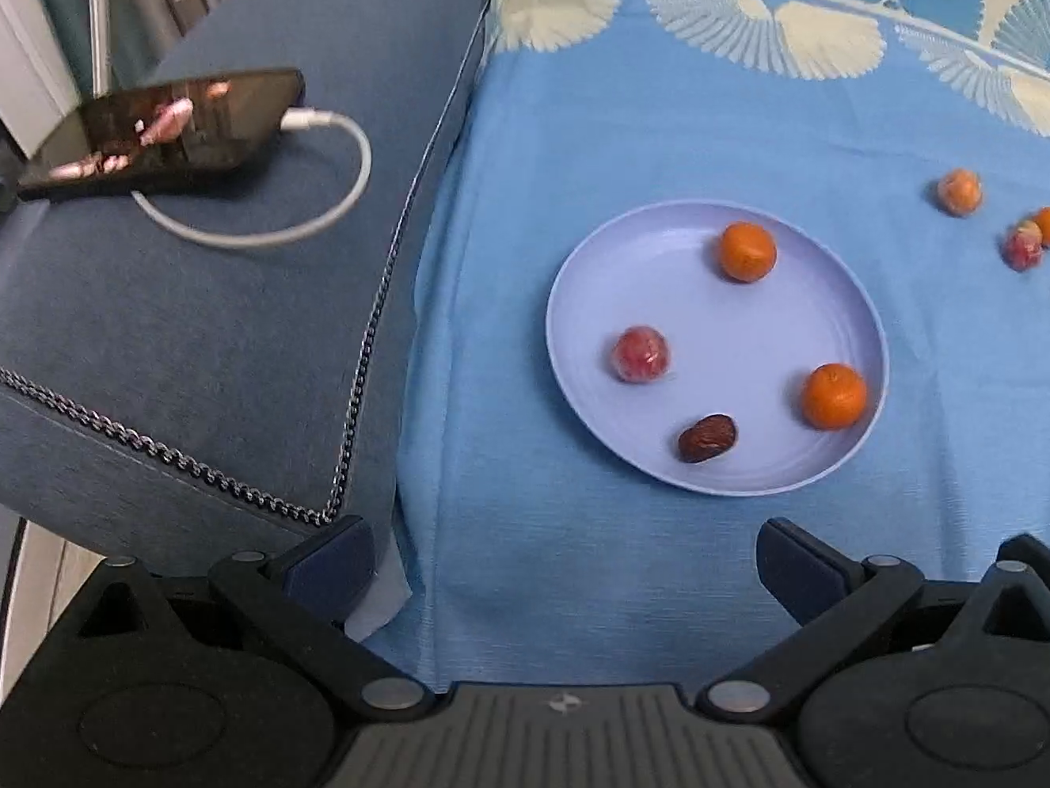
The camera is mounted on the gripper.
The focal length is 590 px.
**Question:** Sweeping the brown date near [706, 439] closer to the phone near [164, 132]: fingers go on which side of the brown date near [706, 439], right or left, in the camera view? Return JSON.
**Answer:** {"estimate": "right"}

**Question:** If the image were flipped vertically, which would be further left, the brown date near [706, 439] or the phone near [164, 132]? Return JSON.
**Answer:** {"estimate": "the phone"}

